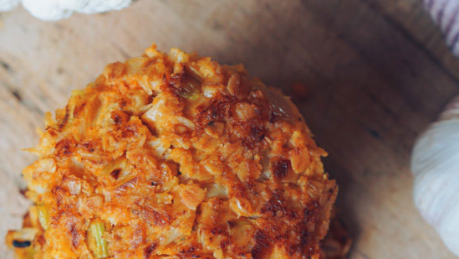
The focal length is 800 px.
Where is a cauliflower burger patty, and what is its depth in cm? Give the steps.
Location: (177, 214)
Endpoints: (27, 196), (345, 236)
Size in pixels = sqrt((345 - 27)^2 + (236 - 196)^2) = 321 px
Actual size ≈ 8.5 cm
Depth = focal length * actual size / size in pixels = 800 * 8.5 / 321 = 21.2 cm
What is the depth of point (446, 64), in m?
0.261
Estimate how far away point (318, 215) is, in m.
0.219
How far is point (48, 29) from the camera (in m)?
0.265
